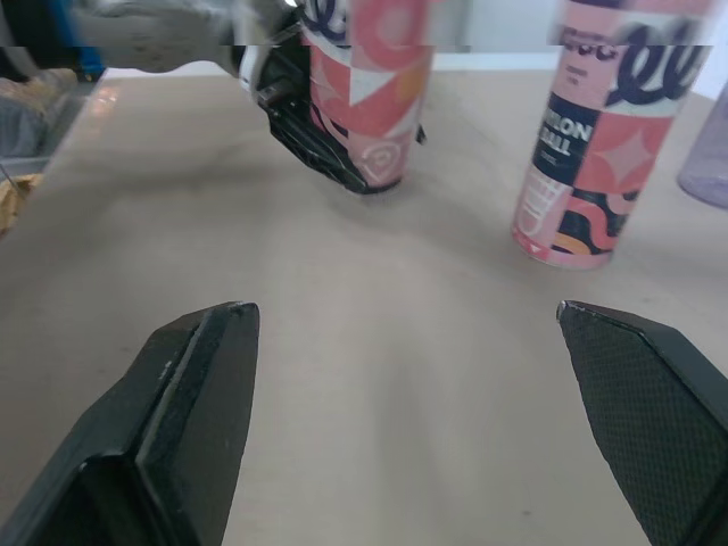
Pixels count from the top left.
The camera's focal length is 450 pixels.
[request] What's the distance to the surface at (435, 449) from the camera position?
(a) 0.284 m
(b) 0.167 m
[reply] b
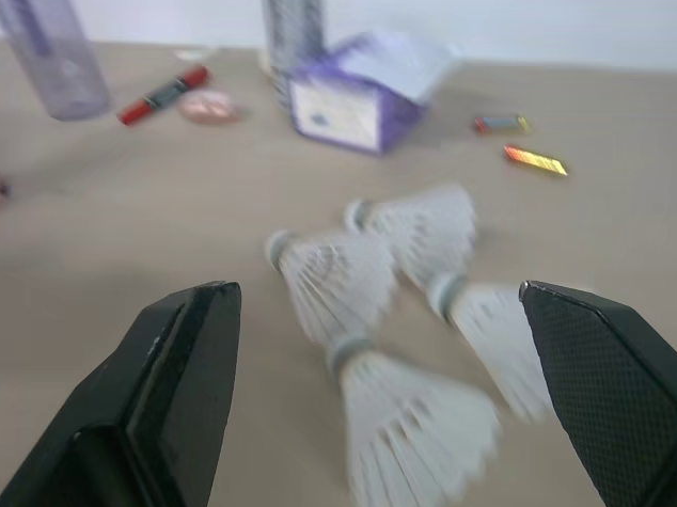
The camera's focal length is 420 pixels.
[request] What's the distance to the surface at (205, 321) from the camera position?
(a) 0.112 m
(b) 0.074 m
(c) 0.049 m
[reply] b
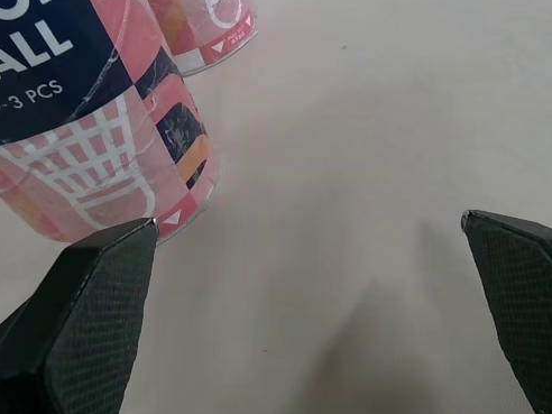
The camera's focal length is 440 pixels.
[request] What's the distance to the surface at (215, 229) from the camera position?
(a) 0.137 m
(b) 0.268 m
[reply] a
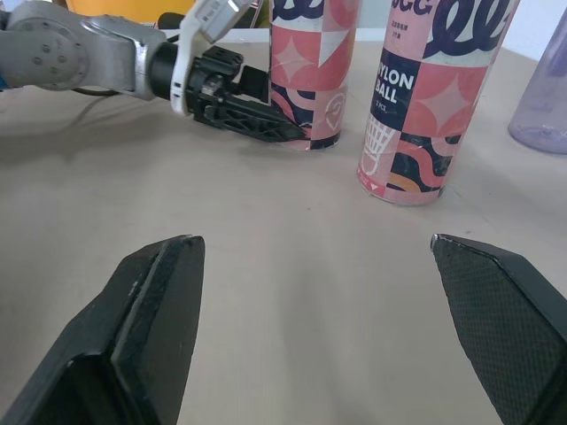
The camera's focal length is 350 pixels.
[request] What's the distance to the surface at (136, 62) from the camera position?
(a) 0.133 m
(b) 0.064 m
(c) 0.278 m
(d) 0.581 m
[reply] c
